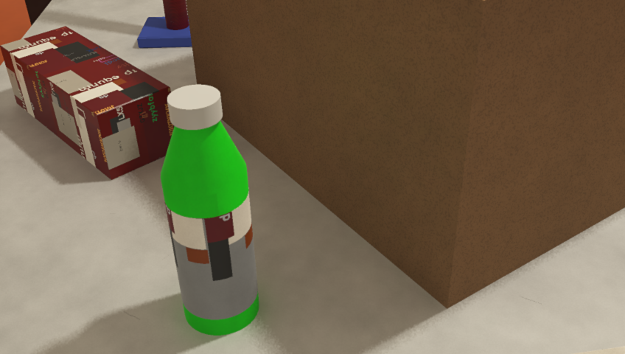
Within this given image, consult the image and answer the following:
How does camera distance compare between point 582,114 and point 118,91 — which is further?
point 118,91

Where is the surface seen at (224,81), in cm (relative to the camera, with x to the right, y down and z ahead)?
(-8.5, -9.2, 66.9)

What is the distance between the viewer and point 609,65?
45.6 cm

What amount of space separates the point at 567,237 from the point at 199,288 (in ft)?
0.94

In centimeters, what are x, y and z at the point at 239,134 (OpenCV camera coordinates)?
(-7.1, -4.2, 68.2)

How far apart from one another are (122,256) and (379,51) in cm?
25.2

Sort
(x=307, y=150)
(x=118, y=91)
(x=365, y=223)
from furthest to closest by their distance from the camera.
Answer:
(x=118, y=91), (x=307, y=150), (x=365, y=223)

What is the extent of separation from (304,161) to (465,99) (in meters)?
0.22

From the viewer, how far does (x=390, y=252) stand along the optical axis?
51.9 centimetres

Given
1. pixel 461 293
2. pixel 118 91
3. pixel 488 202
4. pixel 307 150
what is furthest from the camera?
pixel 118 91

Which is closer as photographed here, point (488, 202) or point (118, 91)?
point (488, 202)

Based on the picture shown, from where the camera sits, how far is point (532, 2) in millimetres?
380

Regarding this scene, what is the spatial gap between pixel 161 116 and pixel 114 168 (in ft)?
0.20

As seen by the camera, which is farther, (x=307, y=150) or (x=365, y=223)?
(x=307, y=150)

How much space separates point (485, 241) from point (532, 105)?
9.9cm

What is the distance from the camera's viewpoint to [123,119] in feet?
1.98

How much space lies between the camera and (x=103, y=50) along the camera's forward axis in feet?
2.27

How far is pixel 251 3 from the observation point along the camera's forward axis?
569mm

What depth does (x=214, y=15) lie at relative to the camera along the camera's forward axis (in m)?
0.64

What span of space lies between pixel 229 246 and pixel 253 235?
12.5cm

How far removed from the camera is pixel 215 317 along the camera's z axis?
45.6cm

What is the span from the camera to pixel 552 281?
19.74 inches

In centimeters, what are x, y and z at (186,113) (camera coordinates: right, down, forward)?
(-6.9, -3.5, 38.3)
